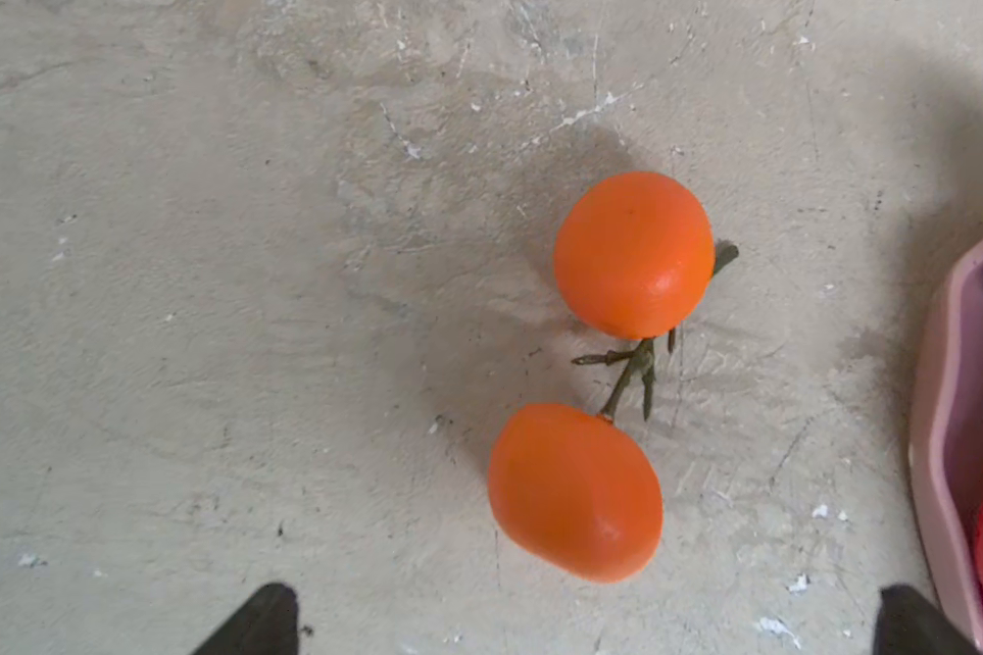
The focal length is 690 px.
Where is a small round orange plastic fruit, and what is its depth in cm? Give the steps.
Pixel: (574, 483)
Endpoints: (493, 448), (661, 532)
Size in the image = √((661 − 493)² + (532 − 448)²) = 188 px
Physical size ≈ 4.2 cm
Depth = focal length × physical size / size in the image = 690 × 4.2 / 188 = 15.4 cm
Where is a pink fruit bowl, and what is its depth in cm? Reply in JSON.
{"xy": [982, 402], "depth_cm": 21.0}
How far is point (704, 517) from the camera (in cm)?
19.3
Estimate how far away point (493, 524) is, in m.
0.179
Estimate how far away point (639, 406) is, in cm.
19.6
